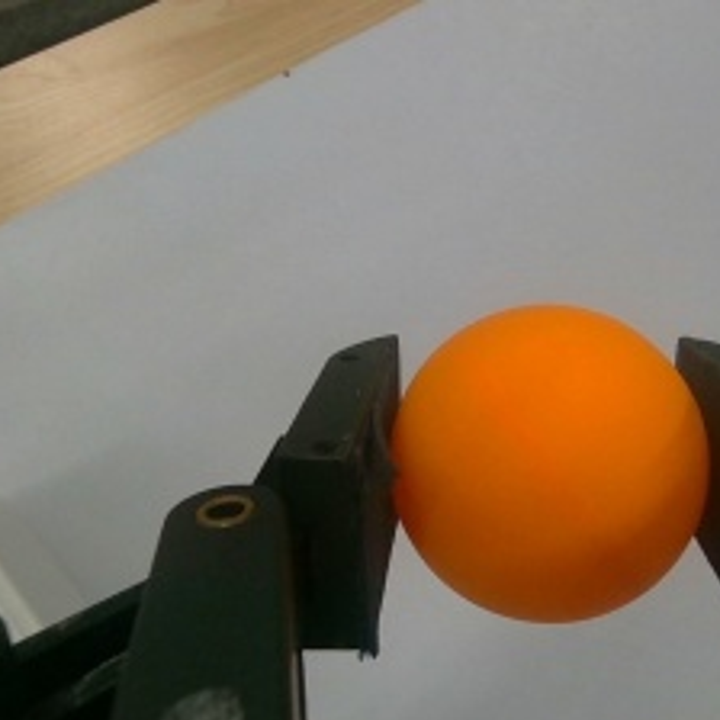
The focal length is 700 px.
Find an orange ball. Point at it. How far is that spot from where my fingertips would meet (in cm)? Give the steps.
Where the fingertips would meet: pixel (528, 398), depth ≈ 11.2 cm
Orange ball: pixel (548, 441), depth ≈ 8.3 cm
Ahead = object depth − fingertip depth = 8.3 − 11.2 = -2.9 cm
Right of the fingertips ≈ 0.0 cm
Down from the fingertips ≈ 0.5 cm
Straight-line distance = √(ahead² + right² + down²) = √((-2.9)² + 0.0² + 0.5²) = 2.9 cm
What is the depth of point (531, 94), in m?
0.339
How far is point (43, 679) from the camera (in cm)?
6.4
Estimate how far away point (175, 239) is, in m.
0.278
